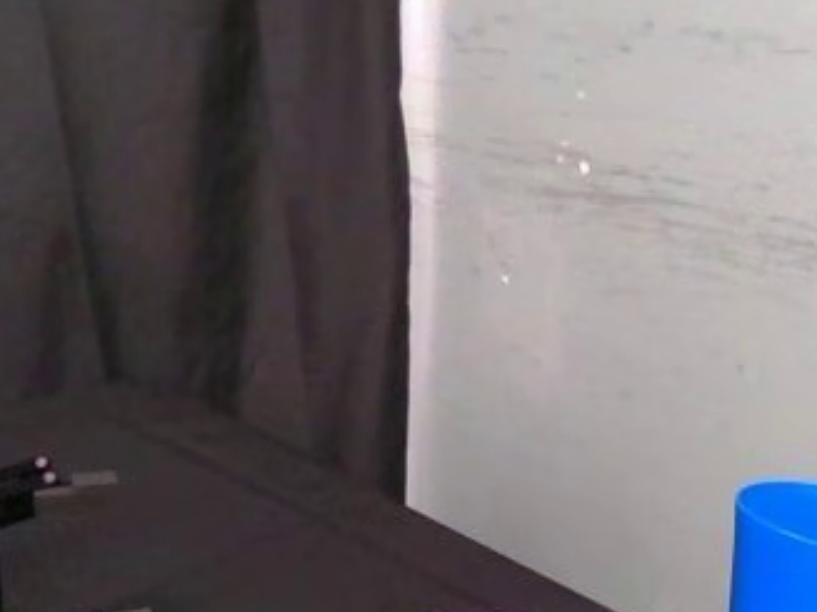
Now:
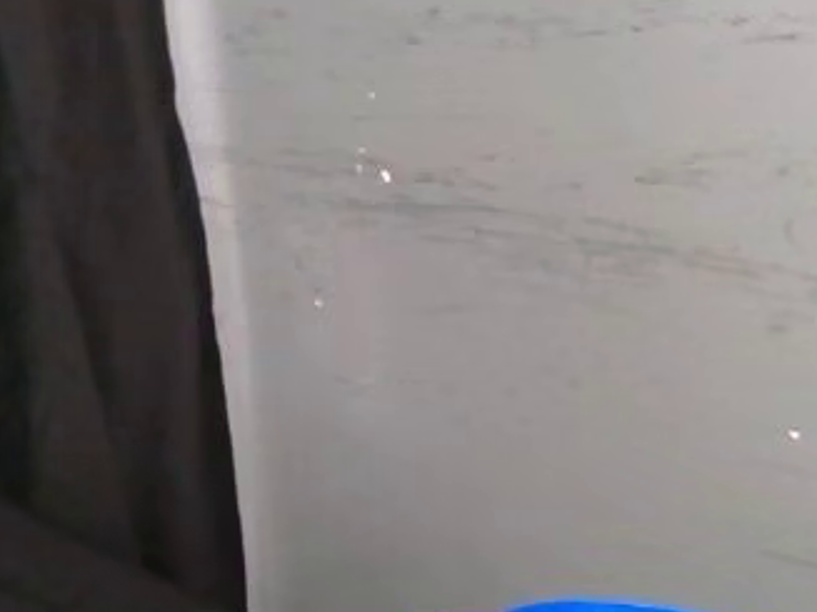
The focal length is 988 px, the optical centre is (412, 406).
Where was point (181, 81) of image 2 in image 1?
[406, 72]
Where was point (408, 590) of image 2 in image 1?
[557, 548]
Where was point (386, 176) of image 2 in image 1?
[584, 167]
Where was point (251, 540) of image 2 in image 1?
[411, 492]
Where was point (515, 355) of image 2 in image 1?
[687, 337]
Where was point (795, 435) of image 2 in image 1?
out of view
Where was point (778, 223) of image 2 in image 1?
out of view
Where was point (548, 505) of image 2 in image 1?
[702, 477]
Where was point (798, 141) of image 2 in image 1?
out of view
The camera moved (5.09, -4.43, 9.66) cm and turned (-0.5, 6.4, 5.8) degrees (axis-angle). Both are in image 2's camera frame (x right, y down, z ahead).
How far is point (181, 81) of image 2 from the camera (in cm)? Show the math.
In image 1: (406, 72)
Lens distortion: small
With the camera's turn undone = (406, 72) rotated by (0.5, -6.4, -5.8) degrees = (260, 67)
Shift in x = 260 - 181 = 79 px
Pixels from centre = 260 - 412 = -152 px
Depth = (focal length × move right - pixels from centre × move ahead) / shift = (988 × 5.09 - (-152) × 9.66) / 79 = (5028.92 - (-1468.32)) / 79 = 6497.24 / 79 = 82.2 cm
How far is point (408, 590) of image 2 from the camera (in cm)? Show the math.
In image 1: (557, 548)
Lens distortion: small
With the camera's turn undone = (557, 548) rotated by (0.5, -6.4, -5.8) degrees = (459, 528)
Shift in y = 528 - 590 = -62 px
Pixels from centre = 528 - 406 = 122 px
Depth = (focal length × move down - pixels from centre × move ahead) / shift = (988 × (-4.43) - 122 × 9.66) / (-62) = (-4376.84 - 1178.52) / (-62) = -5555.36 / (-62) = 89.6 cm
